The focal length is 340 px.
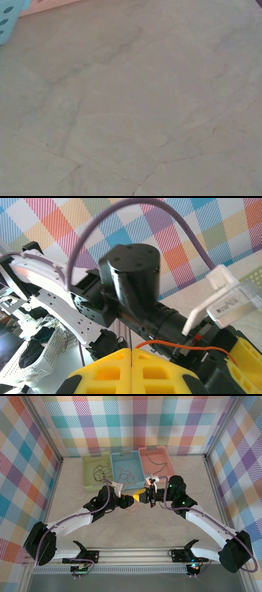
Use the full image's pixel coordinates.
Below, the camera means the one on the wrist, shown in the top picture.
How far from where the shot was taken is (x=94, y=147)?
0.30 metres

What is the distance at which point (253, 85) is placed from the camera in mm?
469

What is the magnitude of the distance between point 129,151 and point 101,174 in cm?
3.8

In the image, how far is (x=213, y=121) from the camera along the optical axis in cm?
39.1

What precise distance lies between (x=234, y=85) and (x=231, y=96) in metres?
0.02

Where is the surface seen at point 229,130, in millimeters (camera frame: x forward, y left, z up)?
(396, -118, -38)

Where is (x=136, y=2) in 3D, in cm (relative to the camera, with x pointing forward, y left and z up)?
(43.1, -0.7, 12.2)

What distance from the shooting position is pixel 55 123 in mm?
290

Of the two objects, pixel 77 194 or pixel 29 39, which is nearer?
pixel 77 194

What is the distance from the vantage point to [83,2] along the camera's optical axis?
0.38 metres

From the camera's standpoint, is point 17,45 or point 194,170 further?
point 194,170

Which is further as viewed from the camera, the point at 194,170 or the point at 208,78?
the point at 208,78

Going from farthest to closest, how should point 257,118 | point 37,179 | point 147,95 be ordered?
1. point 257,118
2. point 147,95
3. point 37,179

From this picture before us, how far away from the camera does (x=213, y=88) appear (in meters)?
0.42

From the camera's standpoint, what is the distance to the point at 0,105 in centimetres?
27.4

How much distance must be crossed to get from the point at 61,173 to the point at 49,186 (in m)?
0.01

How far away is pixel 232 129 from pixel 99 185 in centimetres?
19.5

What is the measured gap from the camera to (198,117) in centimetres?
38.2

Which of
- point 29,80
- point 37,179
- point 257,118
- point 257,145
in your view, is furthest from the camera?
point 257,118

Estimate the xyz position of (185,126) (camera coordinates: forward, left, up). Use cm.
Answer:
(36.4, -6.0, -3.1)

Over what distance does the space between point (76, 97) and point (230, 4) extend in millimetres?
361

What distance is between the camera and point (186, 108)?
1.242ft

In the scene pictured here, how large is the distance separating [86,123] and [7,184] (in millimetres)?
87
